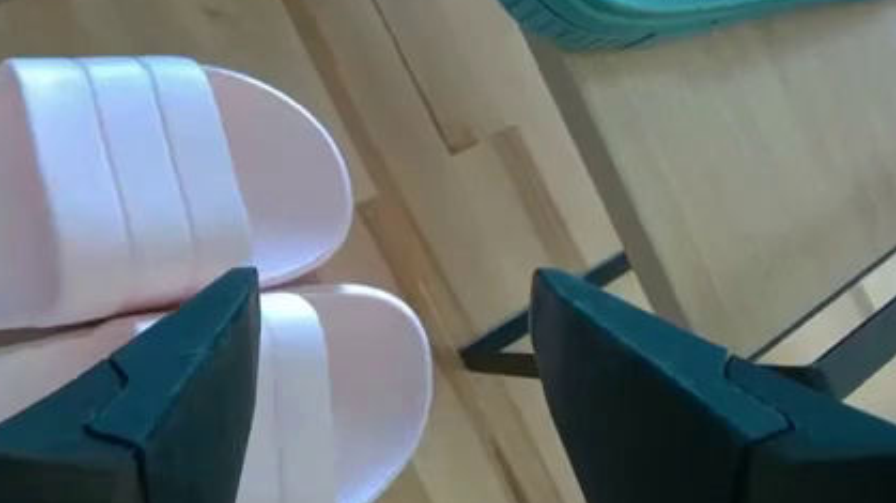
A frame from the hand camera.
remaining fingertip advance to the raised strap at (170, 172) ... 136 millimetres
sideways alignment to the raised strap at (170, 172) ... 74 millimetres to the left
